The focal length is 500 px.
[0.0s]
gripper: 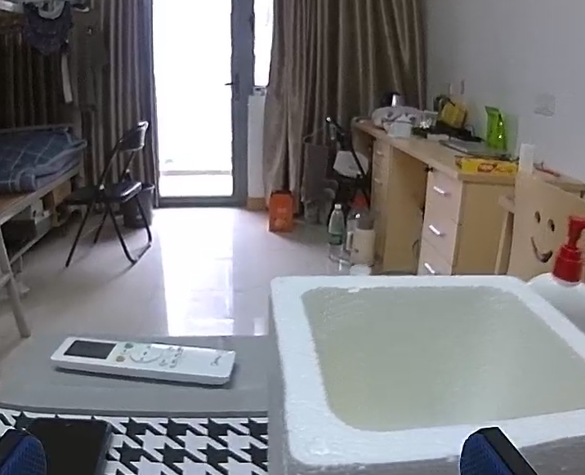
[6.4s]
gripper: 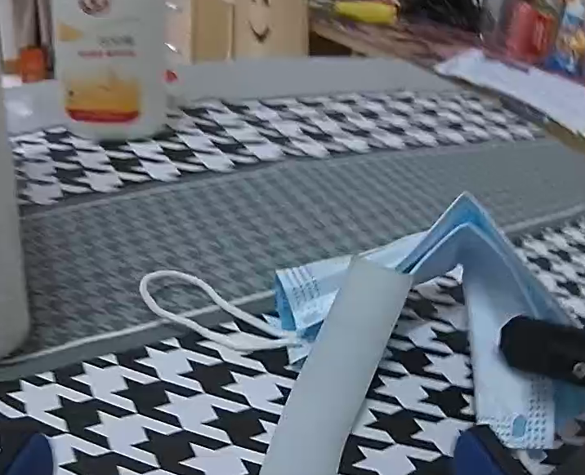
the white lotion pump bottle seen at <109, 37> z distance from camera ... 0.3 metres.
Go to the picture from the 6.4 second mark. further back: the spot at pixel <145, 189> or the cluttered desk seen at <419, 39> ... The cluttered desk seen at <419, 39>.
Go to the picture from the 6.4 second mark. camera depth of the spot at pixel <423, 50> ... 0.7 metres.
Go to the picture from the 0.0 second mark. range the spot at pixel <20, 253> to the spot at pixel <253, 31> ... 2.2 metres.
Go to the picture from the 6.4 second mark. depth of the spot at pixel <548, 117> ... 0.5 metres.
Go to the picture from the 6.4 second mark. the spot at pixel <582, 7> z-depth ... 0.8 metres.
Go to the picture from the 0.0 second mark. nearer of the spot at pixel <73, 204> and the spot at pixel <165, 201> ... The spot at pixel <73, 204>.
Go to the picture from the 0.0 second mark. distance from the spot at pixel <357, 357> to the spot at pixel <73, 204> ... 3.0 metres.
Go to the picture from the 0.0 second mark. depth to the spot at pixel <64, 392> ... 0.4 metres.
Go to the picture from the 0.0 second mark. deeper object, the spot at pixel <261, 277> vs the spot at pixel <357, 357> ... The spot at pixel <261, 277>.
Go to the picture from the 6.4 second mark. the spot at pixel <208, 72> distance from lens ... 0.5 metres.
